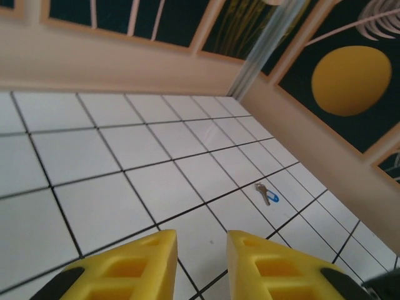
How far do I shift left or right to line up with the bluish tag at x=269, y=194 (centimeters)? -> 14.2 centimeters right
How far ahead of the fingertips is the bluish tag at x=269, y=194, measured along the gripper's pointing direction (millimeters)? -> 348 millimeters
